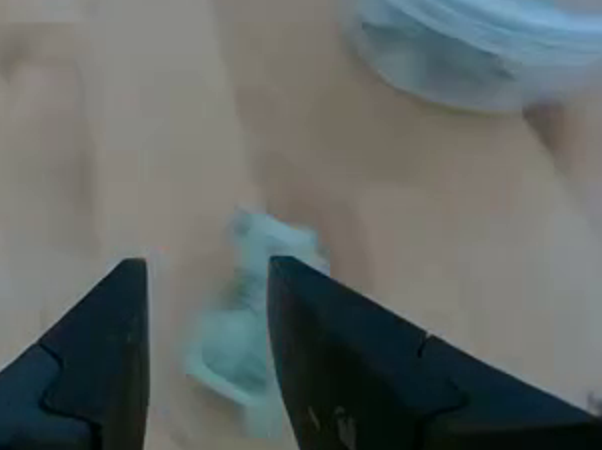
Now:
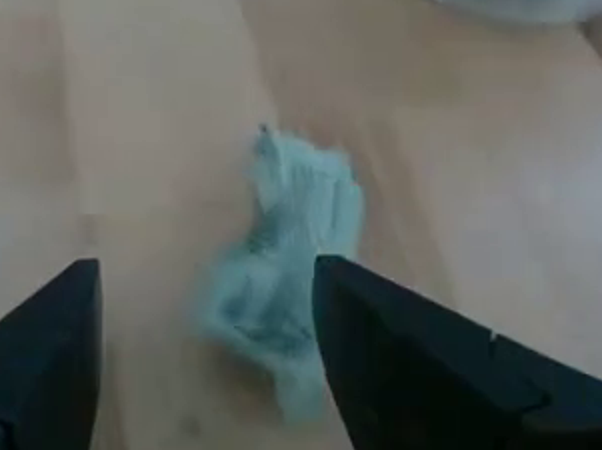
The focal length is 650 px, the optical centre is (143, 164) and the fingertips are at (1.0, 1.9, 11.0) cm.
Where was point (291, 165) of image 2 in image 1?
[266, 240]
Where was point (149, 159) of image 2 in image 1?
[154, 232]
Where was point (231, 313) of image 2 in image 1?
[210, 359]
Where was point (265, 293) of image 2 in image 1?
[239, 343]
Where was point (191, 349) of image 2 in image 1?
[179, 386]
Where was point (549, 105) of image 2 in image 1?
[491, 185]
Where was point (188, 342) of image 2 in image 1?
[177, 380]
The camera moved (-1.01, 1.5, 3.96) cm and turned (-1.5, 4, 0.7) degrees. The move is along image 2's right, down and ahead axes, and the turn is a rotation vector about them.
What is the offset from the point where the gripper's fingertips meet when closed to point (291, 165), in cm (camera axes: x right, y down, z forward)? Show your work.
In image 1: (266, 240)
Lens distortion: small
Without the rotation = (266, 240) rotated by (1.5, -4, -0.7) degrees = (220, 221)
Parallax in x = 220 − 291 = -71 px
Pixels from centre = 220 − 143 = 77 px
Depth = (focal length × move right − pixels from centre × move ahead) / parallax = (650 × (-1.01) − 77 × 3.96) / (-71) = (-656.5 − 304.92) / (-71) = -961.42 / (-71) = 13.5 cm
Right of the camera = (x − centre x) × depth / focal length = (291 − 143) × 13.5 / 650 = 3.1 cm
Down from the camera = (y − centre y) × depth / focal length = (165 − 164) × 13.5 / 650 = 0.0 cm
From the fingertips = (right, down, depth) − fingertips = (3.1, 0.0, 13.5) − (1.0, 1.9, 11.0) = (2.1, -1.9, 2.5) cm
Between the fingers? no
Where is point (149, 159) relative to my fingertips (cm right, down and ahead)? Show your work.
In image 1: (154, 232)
Lens distortion: small
Without the rotation = (154, 232) rotated by (1.5, -4, -0.7) degrees = (109, 215)
Parallax in y = 215 − 159 = 56 px
Pixels from centre = 215 − 164 = 51 px
Depth = (focal length × move down − pixels from centre × move ahead) / parallax = (650 × 1.5 − 51 × 3.96) / 56 = (975 − 201.96) / 56 = 773.04 / 56 = 13.8 cm
Right of the camera = (x − centre x) × depth / focal length = (149 − 143) × 13.8 / 650 = 0.1 cm
Down from the camera = (y − centre y) × depth / focal length = (159 − 164) × 13.8 / 650 = -0.1 cm
From the fingertips = (right, down, depth) − fingertips = (0.1, -0.1, 13.8) − (1.0, 1.9, 11.0) = (-0.9, -2.0, 2.8) cm
Between the fingers? no
